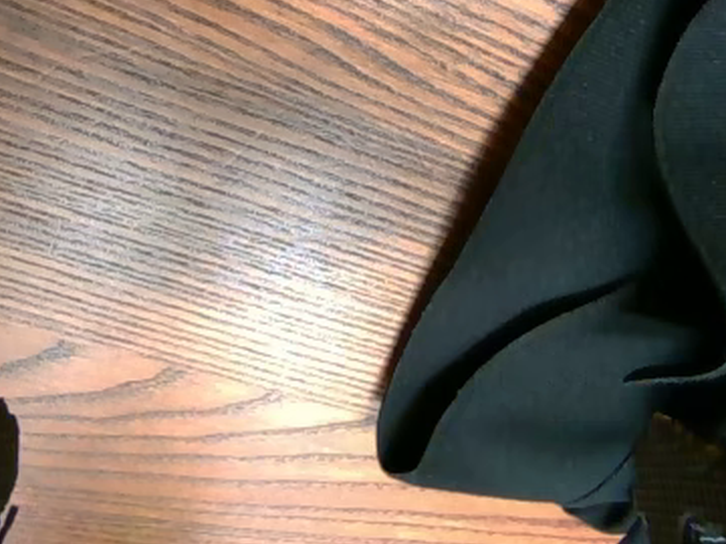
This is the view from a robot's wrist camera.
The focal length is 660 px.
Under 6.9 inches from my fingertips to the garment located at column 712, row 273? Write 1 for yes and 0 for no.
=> 1
